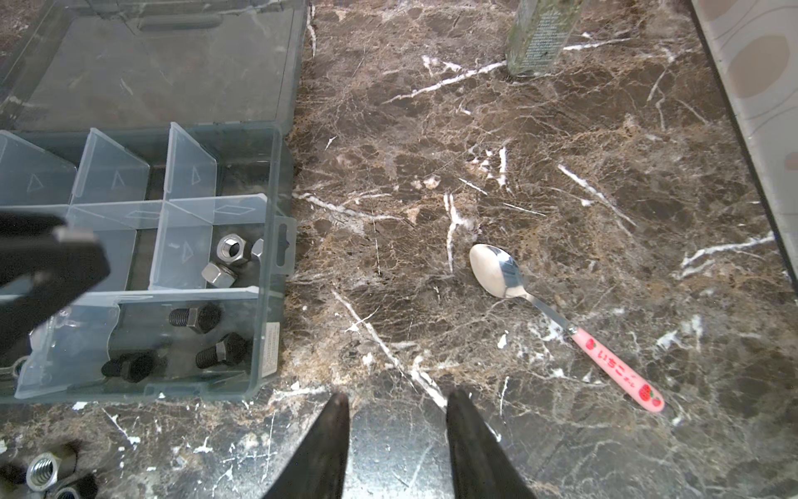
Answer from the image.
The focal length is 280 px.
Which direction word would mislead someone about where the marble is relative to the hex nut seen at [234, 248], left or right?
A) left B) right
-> A)
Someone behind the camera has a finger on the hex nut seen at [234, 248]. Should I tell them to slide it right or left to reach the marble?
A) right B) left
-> A)
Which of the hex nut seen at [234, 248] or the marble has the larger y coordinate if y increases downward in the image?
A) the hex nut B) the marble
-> A)
